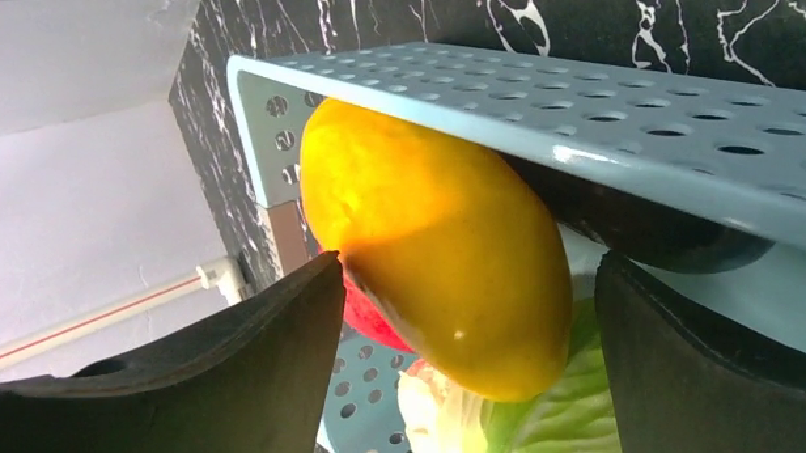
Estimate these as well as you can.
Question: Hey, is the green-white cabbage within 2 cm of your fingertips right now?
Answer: No

